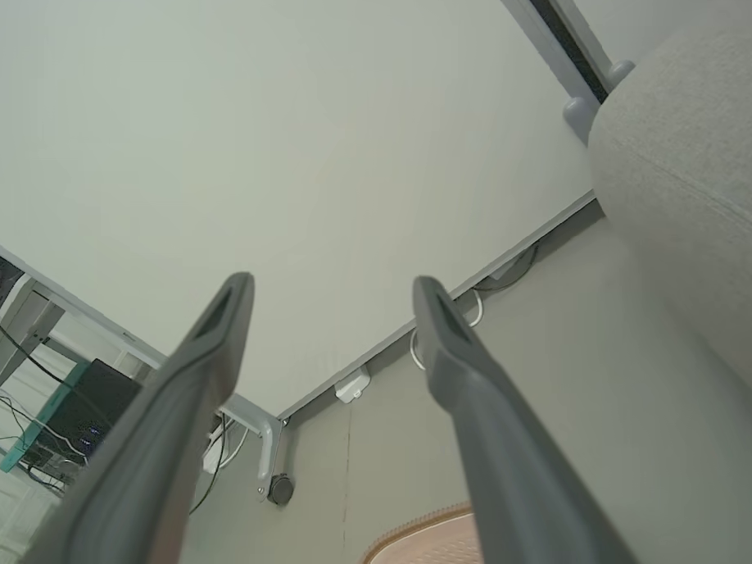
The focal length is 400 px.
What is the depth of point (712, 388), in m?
0.458
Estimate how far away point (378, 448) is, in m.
0.817
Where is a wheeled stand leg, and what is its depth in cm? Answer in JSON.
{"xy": [276, 484], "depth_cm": 91.8}
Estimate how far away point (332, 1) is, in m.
0.575
